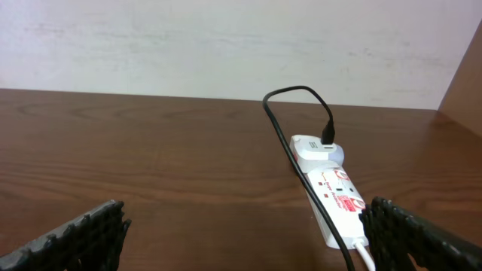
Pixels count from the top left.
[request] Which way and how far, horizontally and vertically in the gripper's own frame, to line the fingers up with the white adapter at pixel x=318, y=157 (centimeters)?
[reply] 11.3 cm to the right and 10.4 cm down
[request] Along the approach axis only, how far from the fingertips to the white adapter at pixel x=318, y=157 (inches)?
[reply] 9.2 in
